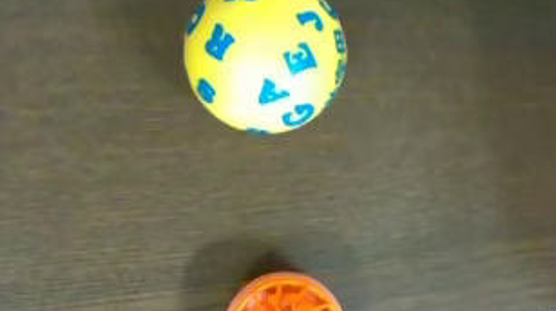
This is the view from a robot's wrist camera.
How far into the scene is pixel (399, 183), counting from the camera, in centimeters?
About 28.4 centimeters.

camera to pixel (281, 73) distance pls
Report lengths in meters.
Approximately 0.217 meters.

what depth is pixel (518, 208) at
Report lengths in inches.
Looks like 11.5 inches.

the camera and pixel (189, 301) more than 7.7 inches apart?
Yes.

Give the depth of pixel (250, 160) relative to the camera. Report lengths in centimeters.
That's 27.4 centimeters.

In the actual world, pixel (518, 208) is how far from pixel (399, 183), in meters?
Around 0.062 meters.

